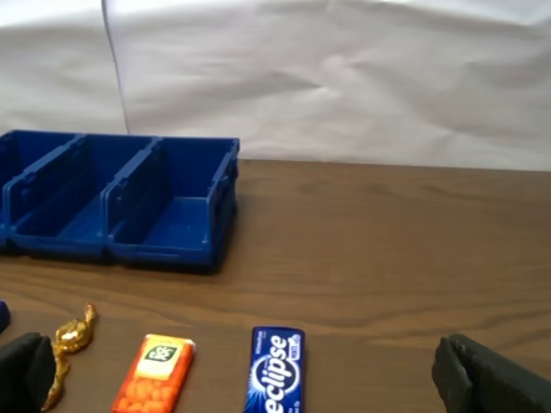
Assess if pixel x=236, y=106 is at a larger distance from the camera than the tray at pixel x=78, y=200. Yes.
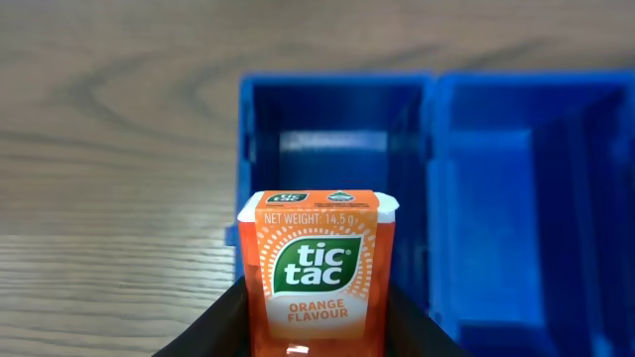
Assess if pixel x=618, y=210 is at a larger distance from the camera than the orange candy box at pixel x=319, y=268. Yes.
